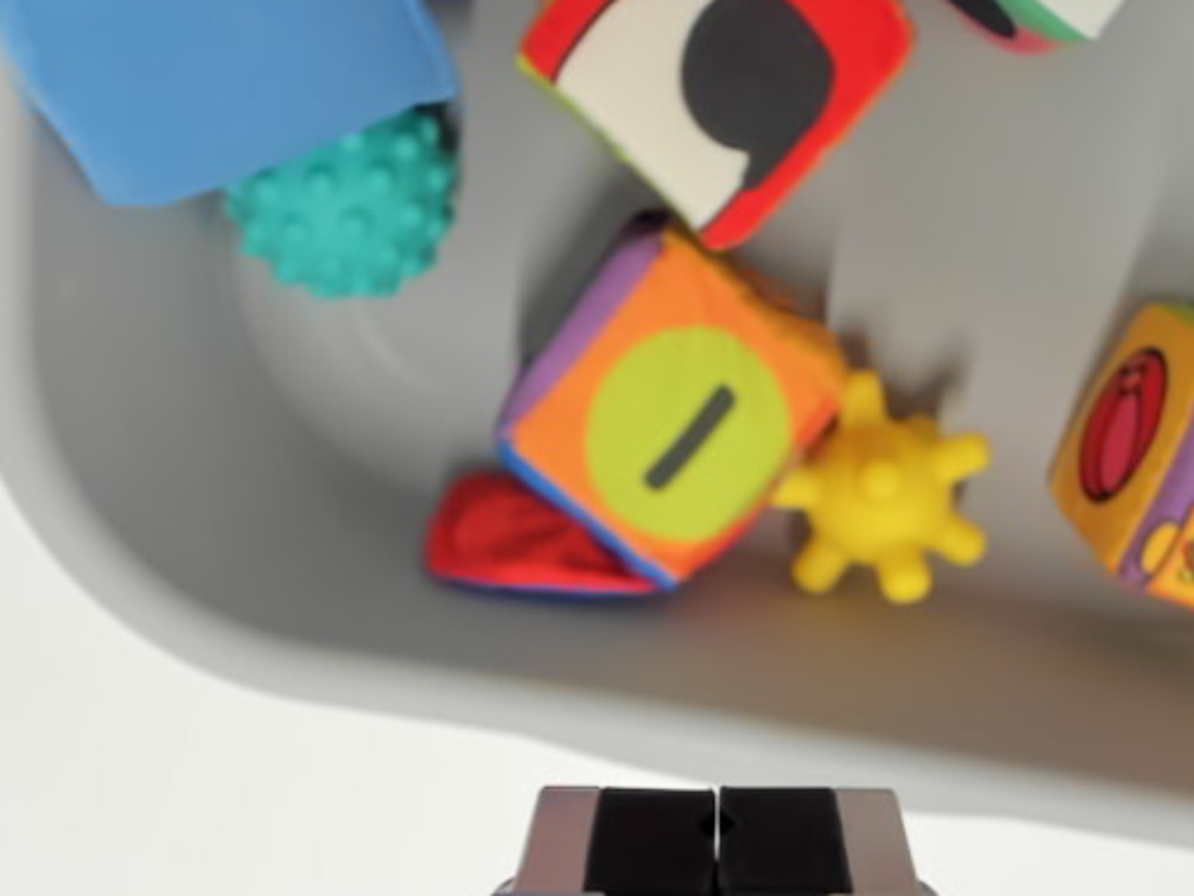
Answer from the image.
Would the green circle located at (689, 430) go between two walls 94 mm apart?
yes
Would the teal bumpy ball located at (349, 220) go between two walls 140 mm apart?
yes
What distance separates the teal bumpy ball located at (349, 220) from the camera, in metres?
Seen from the camera, the teal bumpy ball located at (349, 220) lies at a depth of 0.346 m.
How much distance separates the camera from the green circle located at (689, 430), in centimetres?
Relative to the camera, the green circle located at (689, 430) sits at a depth of 35.4 cm.
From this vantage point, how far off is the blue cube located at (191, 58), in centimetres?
The depth of the blue cube located at (191, 58) is 29.3 cm.
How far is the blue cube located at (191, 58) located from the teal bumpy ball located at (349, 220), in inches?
The straight-line distance between the blue cube located at (191, 58) and the teal bumpy ball located at (349, 220) is 2.5 in.
